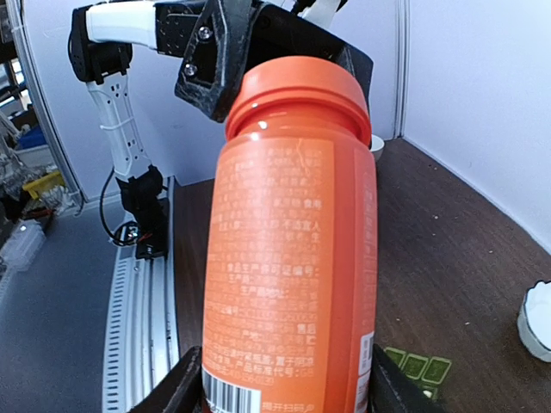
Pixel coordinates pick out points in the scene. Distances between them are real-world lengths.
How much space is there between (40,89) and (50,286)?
477 mm

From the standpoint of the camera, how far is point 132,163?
0.477m

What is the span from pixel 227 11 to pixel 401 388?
14.9cm

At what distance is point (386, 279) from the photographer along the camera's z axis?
445mm

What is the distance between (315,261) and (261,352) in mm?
25

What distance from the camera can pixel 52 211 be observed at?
2.260 feet

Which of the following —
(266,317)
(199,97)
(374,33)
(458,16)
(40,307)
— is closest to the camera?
(266,317)

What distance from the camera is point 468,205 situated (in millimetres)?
566

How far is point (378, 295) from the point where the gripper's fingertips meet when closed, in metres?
0.374

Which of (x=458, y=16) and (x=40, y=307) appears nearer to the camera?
(x=40, y=307)

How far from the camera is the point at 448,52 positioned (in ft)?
1.953

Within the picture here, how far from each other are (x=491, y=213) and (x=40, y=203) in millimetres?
1256

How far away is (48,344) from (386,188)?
77.0 cm

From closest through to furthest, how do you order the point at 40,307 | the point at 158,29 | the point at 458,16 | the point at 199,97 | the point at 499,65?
the point at 199,97, the point at 158,29, the point at 40,307, the point at 499,65, the point at 458,16

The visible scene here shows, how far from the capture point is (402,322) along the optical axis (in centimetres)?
37.8

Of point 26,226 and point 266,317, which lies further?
point 26,226

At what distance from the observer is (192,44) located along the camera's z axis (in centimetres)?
12.8

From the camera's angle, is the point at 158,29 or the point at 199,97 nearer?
the point at 199,97

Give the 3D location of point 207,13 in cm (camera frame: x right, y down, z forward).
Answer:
(-3.4, -9.0, 11.5)

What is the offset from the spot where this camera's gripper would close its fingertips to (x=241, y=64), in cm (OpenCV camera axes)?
(-1.5, -10.4, 0.2)

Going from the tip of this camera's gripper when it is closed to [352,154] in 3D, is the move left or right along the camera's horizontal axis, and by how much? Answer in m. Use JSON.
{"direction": "right", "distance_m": 0.018}

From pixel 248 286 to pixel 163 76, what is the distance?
0.717 m

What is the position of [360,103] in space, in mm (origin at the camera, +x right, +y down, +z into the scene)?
(25, -31, 85)

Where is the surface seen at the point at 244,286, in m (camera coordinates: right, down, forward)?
(-0.008, 0.019, 0.067)

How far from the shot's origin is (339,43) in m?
0.145

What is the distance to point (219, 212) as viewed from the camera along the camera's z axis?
0.078m

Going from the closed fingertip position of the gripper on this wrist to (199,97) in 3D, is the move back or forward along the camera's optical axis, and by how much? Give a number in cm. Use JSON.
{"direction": "forward", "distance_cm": 2.9}
